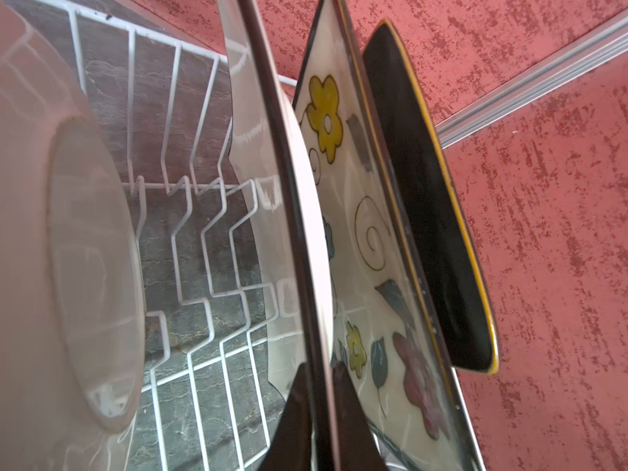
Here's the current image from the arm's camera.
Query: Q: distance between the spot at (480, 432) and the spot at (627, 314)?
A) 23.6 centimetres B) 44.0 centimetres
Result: A
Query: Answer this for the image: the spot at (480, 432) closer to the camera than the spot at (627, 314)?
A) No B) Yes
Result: A
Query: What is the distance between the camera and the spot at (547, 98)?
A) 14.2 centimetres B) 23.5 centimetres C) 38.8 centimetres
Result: C
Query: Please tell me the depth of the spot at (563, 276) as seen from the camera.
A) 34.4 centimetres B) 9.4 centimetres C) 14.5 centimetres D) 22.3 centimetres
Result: A
